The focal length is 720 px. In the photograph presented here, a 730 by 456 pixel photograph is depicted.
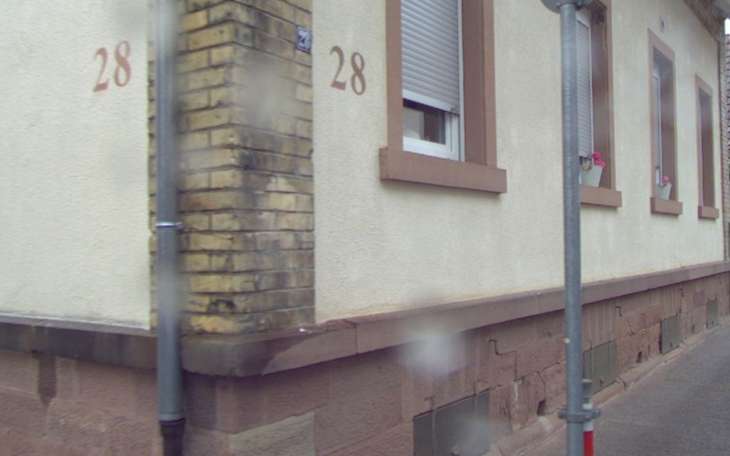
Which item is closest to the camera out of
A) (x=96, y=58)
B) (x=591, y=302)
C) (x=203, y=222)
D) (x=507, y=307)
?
(x=203, y=222)

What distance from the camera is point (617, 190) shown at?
6981 mm

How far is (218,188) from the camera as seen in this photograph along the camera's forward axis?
2.88m

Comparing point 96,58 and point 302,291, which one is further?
point 96,58

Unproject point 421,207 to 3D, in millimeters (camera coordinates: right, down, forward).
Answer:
(317, -109, 4078)

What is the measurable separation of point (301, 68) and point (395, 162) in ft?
2.65

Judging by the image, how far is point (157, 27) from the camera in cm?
297

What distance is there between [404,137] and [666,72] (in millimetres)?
6435

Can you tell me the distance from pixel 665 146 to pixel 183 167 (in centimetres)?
804

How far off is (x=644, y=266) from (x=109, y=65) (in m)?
6.34

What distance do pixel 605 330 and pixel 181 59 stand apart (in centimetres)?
497

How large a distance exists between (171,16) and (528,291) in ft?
10.4

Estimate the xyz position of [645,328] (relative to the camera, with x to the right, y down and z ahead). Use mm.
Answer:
(2987, 1023, 7781)

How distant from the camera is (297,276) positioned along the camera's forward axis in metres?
3.12

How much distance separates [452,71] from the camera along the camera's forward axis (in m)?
4.77

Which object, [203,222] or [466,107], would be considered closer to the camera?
[203,222]

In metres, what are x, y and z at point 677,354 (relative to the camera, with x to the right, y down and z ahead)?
(3.70, 1.44, 8.65)

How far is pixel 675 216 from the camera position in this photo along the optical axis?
9187 mm

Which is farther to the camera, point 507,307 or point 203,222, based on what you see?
point 507,307

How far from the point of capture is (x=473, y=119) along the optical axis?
4.87m

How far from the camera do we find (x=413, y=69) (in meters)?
4.33

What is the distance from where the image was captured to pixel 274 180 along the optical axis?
115 inches

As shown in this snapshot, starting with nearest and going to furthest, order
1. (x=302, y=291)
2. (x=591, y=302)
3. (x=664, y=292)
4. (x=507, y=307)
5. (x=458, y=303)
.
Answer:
(x=302, y=291) → (x=458, y=303) → (x=507, y=307) → (x=591, y=302) → (x=664, y=292)
